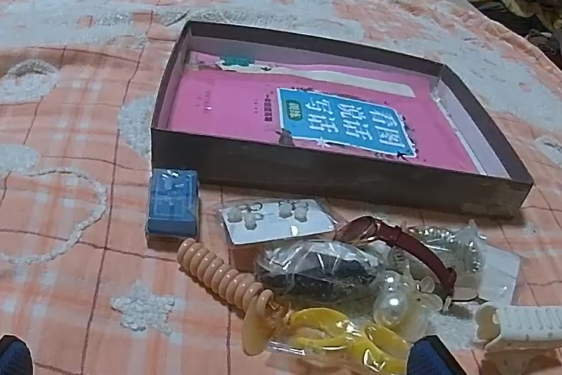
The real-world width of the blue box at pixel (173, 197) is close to 3.0 cm.
